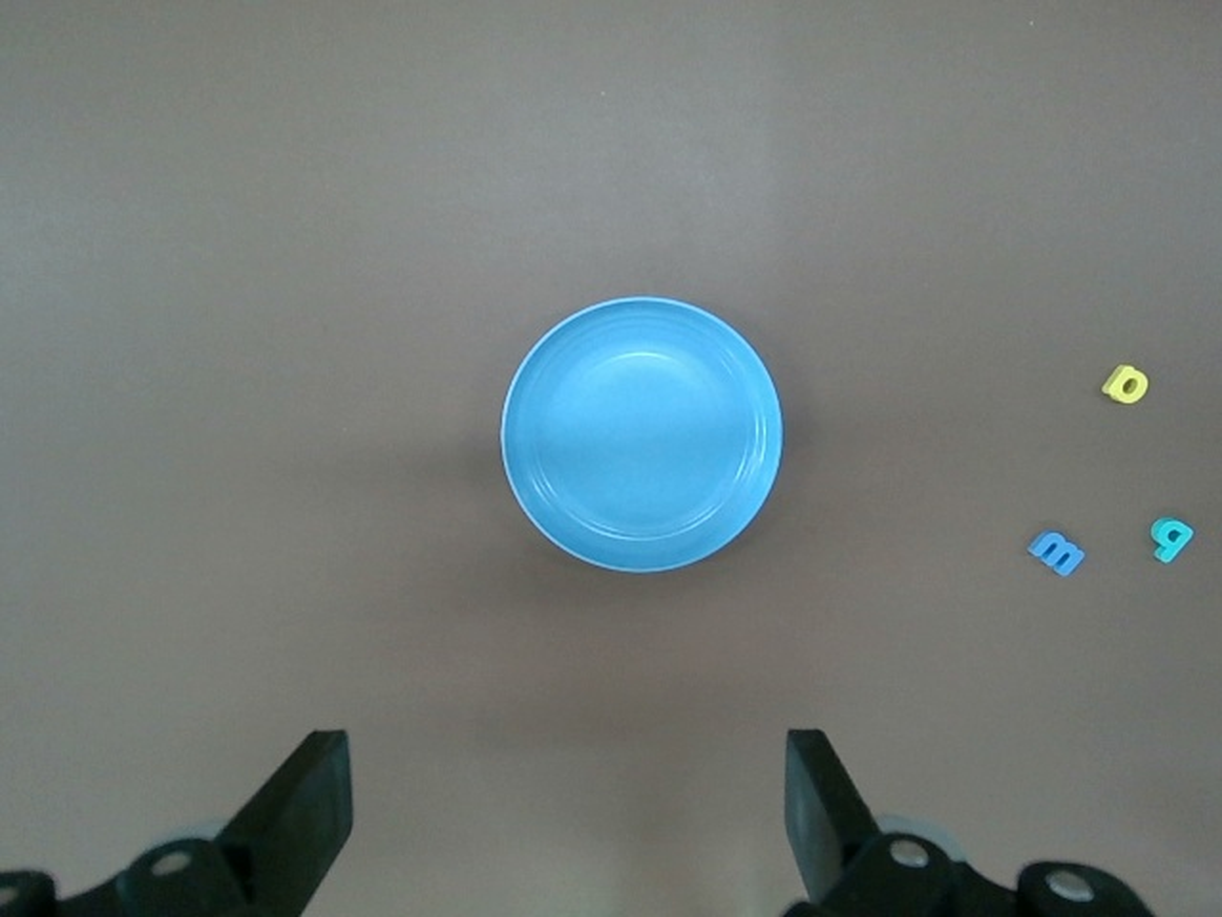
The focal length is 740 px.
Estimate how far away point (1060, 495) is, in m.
0.556
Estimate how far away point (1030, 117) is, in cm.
49.5
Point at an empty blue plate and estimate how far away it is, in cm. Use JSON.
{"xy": [642, 434], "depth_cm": 53.7}
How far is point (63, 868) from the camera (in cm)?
61.4
